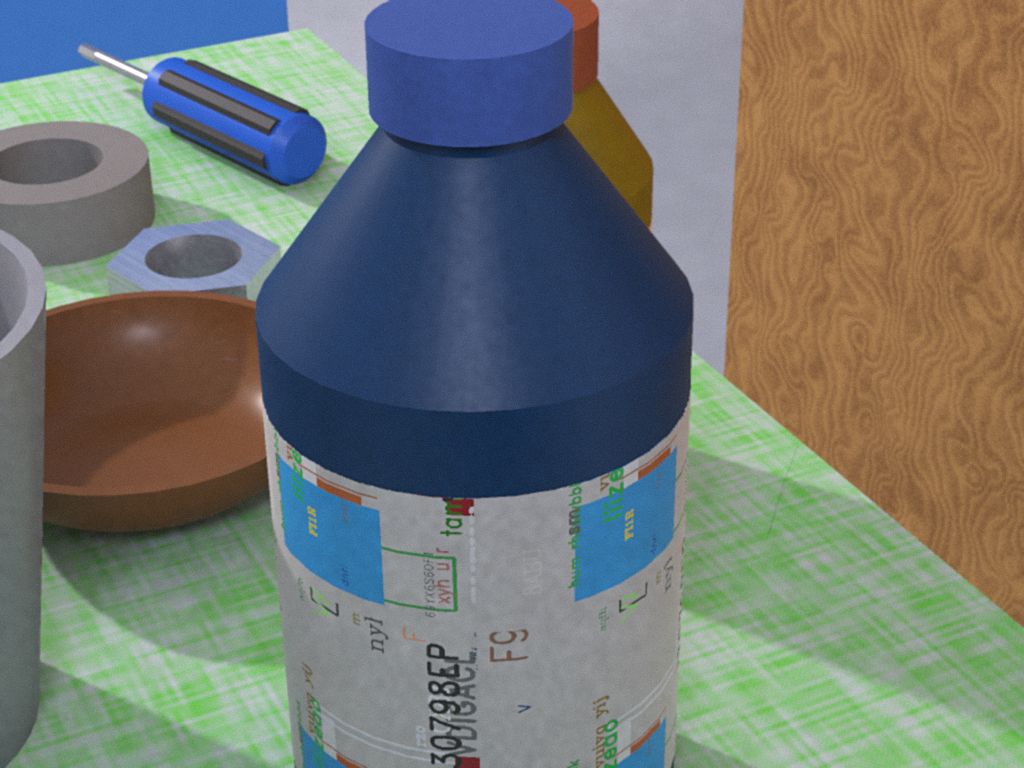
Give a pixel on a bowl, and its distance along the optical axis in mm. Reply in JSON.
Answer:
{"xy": [151, 410], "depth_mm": 463}

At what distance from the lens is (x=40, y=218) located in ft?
1.74

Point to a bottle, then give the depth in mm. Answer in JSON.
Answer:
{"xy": [477, 422], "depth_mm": 274}

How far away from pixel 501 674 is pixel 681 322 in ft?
0.20

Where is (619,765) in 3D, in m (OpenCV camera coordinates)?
(0.018, 0.062, 0.318)

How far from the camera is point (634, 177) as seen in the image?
0.40 meters

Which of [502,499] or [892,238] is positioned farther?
[892,238]

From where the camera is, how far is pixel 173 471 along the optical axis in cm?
44.1

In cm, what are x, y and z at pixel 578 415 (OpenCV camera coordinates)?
(0.9, 0.4, 27.8)

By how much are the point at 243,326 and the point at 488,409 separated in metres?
0.20

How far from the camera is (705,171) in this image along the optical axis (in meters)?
2.33

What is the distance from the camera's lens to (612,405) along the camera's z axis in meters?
0.28

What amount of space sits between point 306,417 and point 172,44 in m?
1.39

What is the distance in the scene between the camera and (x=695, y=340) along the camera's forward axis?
1.97 meters

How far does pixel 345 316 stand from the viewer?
280mm

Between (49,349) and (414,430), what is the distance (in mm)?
212

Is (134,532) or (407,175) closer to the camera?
(407,175)

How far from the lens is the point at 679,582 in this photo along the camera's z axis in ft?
1.05

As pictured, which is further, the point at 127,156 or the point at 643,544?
the point at 127,156
